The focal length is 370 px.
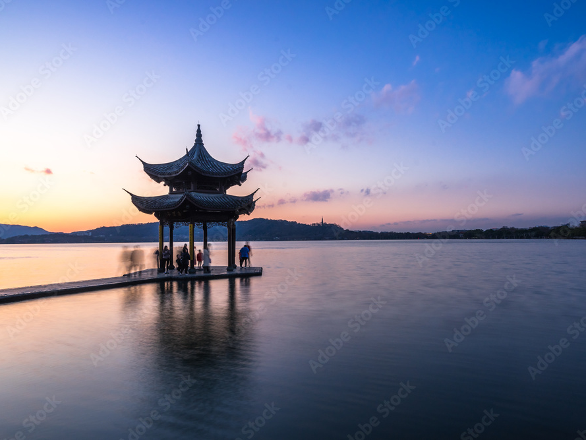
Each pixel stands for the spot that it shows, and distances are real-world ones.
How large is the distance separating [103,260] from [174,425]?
54.0 meters

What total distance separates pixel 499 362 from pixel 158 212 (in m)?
19.4

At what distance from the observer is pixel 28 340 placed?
941 cm

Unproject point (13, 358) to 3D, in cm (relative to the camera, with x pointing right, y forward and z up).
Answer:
(-615, 818, -305)

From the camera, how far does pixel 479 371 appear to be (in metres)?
7.61

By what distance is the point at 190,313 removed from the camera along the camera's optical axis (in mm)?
12692

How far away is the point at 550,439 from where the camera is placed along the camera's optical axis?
16.3 feet

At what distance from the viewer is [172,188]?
2319 cm

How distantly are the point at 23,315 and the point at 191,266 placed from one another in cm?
1026

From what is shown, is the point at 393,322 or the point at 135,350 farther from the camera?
the point at 393,322

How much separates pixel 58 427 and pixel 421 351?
24.3ft

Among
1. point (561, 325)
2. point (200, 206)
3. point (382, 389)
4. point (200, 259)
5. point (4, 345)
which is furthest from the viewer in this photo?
point (200, 259)

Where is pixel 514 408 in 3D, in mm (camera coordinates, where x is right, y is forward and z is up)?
(3531, 5888, -2998)

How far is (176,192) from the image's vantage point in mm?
22840

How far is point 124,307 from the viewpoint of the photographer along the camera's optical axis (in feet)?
45.0

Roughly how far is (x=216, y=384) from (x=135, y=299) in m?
10.2

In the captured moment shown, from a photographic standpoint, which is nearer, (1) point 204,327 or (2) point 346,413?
(2) point 346,413

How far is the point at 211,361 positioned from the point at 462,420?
477 centimetres

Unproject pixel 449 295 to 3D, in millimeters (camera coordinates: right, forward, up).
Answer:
(7736, 18234, -3745)

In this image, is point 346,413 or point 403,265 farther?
point 403,265

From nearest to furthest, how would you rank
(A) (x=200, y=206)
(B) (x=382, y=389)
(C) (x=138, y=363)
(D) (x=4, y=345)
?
1. (B) (x=382, y=389)
2. (C) (x=138, y=363)
3. (D) (x=4, y=345)
4. (A) (x=200, y=206)

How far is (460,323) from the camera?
12084 millimetres

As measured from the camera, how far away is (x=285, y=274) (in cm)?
2877
